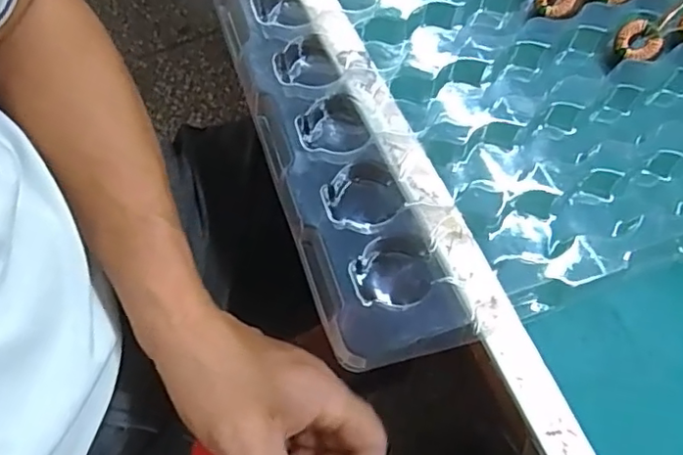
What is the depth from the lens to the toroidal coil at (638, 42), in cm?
29.2
